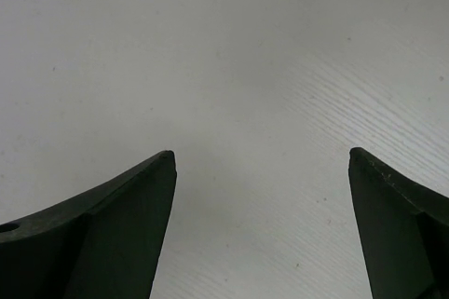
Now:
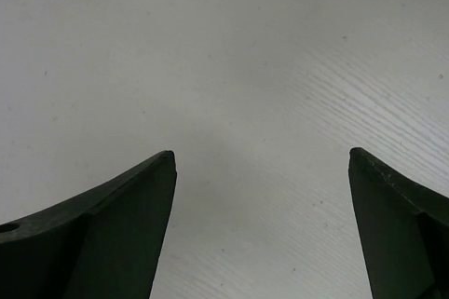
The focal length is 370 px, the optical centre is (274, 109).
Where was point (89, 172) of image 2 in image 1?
[95, 167]
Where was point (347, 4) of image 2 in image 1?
[352, 7]
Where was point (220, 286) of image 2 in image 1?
[224, 281]
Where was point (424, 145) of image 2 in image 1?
[424, 145]
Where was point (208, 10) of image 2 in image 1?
[216, 10]
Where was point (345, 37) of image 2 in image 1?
[349, 39]
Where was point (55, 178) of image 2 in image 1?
[61, 173]
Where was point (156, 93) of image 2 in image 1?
[164, 90]
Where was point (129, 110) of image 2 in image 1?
[137, 106]
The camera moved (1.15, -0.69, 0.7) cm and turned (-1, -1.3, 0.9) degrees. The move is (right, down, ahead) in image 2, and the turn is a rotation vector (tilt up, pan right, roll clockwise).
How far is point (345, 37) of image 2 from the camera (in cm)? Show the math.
Same point in image 1: (349, 39)
Lens distortion: small
With the camera's turn undone = (349, 39) rotated by (1, 1.3, -0.9) degrees = (357, 31)
Disparity in x = 357 - 345 = 12 px
Pixels from centre = 357 - 274 = 83 px
Depth = (focal length × move right - pixels from centre × move ahead) / disparity = (370 × 1.15 - 83 × 0.7) / 12 = (425.5 - 58.1) / 12 = 367.4 / 12 = 30.6 cm
